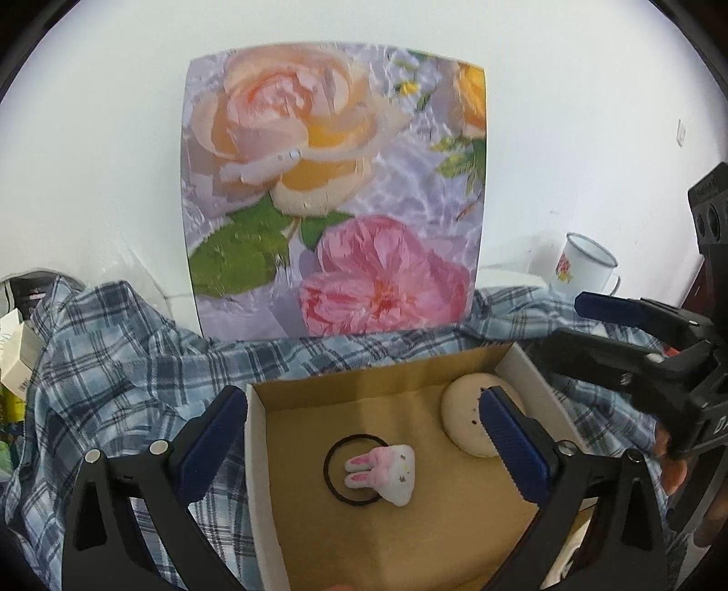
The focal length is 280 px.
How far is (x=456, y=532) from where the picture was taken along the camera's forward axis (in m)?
0.14

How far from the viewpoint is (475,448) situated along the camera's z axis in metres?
0.19

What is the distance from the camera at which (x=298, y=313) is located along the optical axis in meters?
0.27

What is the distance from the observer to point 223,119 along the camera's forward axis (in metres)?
0.18

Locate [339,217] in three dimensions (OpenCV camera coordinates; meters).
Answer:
(-0.022, -0.079, 0.238)

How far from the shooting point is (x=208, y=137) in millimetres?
185

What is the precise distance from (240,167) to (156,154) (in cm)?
13.2

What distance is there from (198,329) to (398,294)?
22.2cm

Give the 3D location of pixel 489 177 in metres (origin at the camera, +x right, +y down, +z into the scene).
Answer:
(0.175, -0.181, 0.334)

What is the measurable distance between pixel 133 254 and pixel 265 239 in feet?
0.71

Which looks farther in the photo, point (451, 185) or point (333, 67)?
point (451, 185)

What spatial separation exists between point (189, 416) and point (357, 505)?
0.14m

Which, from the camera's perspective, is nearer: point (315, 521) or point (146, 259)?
point (315, 521)

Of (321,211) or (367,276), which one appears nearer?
(321,211)

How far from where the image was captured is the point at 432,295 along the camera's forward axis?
0.937 feet

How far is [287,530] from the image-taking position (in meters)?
0.14

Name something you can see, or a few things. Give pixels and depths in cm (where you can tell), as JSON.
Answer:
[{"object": "round cream cushion", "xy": [464, 418], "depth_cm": 20.2}, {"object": "floral panel", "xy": [332, 200], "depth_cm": 23.1}, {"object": "bunny plush", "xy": [391, 473], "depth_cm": 15.8}, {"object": "black hair tie", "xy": [330, 473]}, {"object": "open cardboard box", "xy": [255, 454], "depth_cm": 15.1}, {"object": "blue plaid shirt", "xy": [113, 386]}]

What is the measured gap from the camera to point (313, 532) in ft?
0.46
